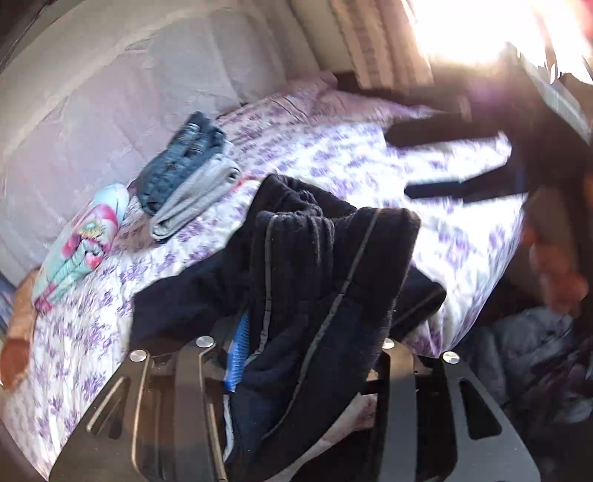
The picture puts the spot at column 430, row 134 at a depth of 7.2cm.
The actual distance between the spot at column 446, row 150 and the spot at column 440, row 309 is close to 31.5cm.
In camera coordinates, the spot at column 440, row 309 has a depth of 16.1cm.
Comparing the spot at column 166, row 159 with the spot at column 287, row 144, the nearer to the camera is the spot at column 166, row 159.
The camera sees the spot at column 316, row 119 at a depth of 74.5cm.
Looking through the camera, the spot at column 284, row 75 is about 79.6cm away.
The spot at column 446, row 150 has a depth from the camera of 32.0cm.
The vector from the spot at column 316, row 119 to the spot at column 430, row 134 has a length of 78.9cm.
